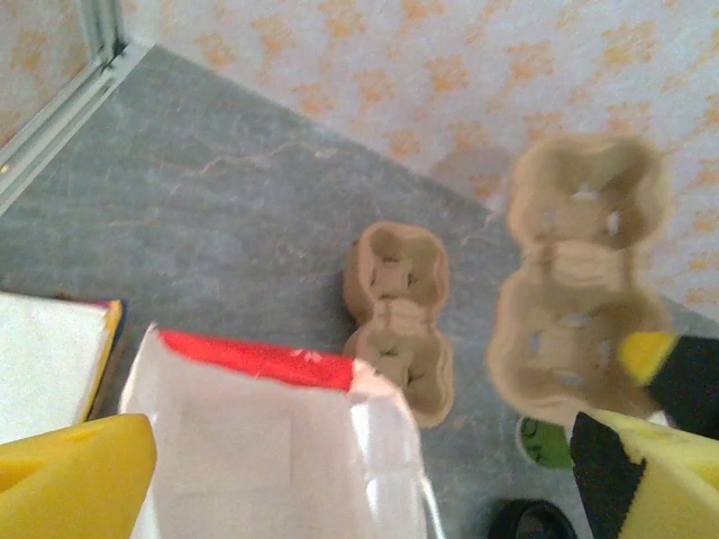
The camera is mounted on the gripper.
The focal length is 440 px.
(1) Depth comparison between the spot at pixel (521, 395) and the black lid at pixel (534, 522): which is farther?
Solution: The black lid at pixel (534, 522).
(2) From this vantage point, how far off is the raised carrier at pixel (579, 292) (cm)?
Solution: 29.7 cm.
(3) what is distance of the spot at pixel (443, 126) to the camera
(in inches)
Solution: 23.6 in.
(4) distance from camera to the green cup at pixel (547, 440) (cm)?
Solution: 48.3 cm.
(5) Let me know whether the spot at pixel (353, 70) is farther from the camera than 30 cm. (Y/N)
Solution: Y.
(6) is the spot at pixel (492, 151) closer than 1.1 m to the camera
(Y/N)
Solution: Y.
